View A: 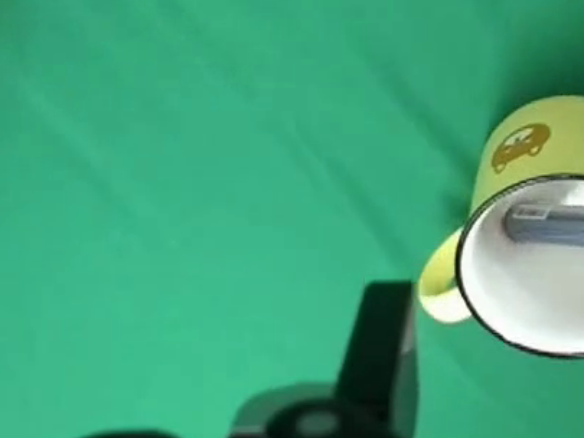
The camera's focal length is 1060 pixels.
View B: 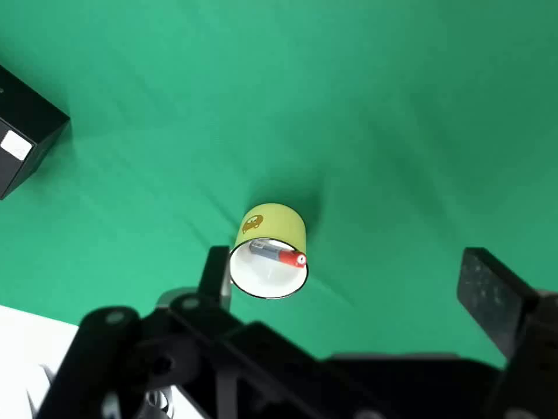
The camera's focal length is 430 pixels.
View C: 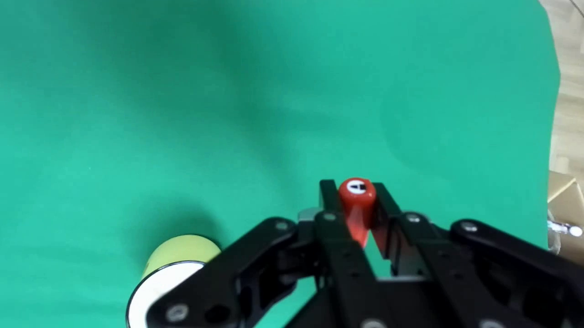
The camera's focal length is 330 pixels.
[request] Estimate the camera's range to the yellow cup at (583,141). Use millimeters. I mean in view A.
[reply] 433
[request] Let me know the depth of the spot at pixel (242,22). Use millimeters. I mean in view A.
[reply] 495
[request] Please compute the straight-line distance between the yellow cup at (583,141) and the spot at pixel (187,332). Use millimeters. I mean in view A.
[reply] 268
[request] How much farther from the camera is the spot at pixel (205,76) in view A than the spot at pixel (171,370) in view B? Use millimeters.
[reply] 401
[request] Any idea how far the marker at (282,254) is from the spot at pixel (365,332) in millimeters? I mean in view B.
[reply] 272
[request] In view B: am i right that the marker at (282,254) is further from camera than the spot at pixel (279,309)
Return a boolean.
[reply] false
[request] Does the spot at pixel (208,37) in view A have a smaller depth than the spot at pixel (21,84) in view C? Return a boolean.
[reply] false
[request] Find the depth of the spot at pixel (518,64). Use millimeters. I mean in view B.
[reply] 435
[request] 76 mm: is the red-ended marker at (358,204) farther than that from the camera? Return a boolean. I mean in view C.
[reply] true
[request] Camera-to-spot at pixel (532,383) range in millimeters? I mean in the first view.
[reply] 580
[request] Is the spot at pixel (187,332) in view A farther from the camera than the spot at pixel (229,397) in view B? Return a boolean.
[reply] true
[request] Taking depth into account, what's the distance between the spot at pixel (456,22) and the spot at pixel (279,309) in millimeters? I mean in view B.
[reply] 449
